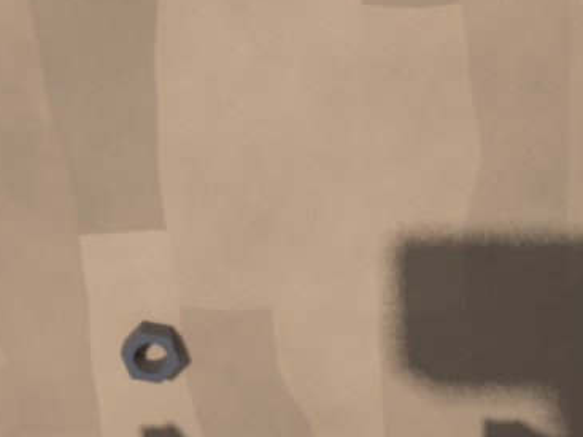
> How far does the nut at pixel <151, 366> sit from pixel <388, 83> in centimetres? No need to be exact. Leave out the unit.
9
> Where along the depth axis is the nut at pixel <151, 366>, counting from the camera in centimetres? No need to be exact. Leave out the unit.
19
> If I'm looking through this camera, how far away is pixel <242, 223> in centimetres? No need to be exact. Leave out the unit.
18
